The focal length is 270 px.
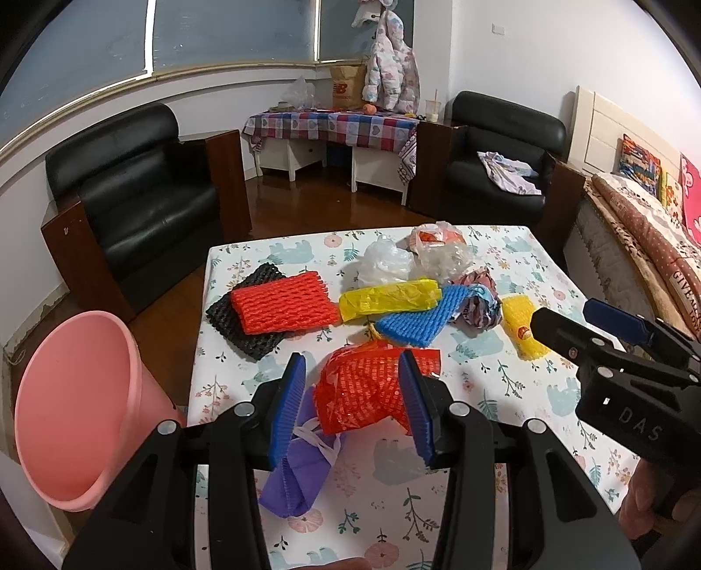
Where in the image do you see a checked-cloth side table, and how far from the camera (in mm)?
[333,127], 1423 mm

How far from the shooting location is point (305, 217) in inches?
56.83

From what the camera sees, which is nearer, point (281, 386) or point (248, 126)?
point (281, 386)

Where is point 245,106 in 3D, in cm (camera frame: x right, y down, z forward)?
(-79.2, -135.5, 156.3)

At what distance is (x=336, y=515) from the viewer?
5.23 inches

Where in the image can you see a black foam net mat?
[231, 321]

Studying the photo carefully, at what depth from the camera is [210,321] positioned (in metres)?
0.237

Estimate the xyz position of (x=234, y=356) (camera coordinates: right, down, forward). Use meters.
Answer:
(-0.107, 0.061, 0.224)

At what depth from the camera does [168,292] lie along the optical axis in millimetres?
958

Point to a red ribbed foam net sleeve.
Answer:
(284, 307)

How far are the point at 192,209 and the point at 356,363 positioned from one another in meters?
1.025

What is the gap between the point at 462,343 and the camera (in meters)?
0.247

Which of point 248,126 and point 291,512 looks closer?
point 291,512

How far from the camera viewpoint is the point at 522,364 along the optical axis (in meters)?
0.225

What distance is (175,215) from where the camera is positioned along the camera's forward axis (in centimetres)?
84.4

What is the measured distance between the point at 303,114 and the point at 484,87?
1.280 metres

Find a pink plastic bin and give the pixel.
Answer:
(75, 408)

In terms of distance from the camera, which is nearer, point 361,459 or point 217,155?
point 361,459

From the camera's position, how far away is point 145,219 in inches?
30.11

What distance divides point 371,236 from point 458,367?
20.5 centimetres

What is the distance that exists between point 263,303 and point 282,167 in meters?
1.916
